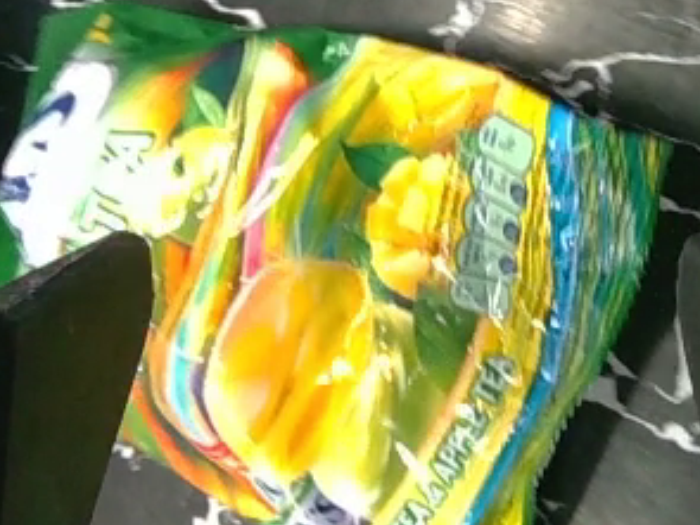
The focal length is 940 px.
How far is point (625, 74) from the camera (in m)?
0.185
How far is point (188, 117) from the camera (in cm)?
18.9
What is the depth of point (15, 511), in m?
0.100
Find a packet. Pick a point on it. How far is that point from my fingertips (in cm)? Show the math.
Where the fingertips would meet: at (415, 252), depth ≈ 14.9 cm
Packet: at (399, 238), depth ≈ 17.8 cm
Ahead = object depth - fingertip depth = 17.8 - 14.9 = 2.9 cm
Right of the fingertips ≈ -0.5 cm
Down from the fingertips ≈ 0.1 cm
Total distance = √(ahead² + right² + down²) = √(2.9² + (-0.5)² + 0.1²) = 2.9 cm
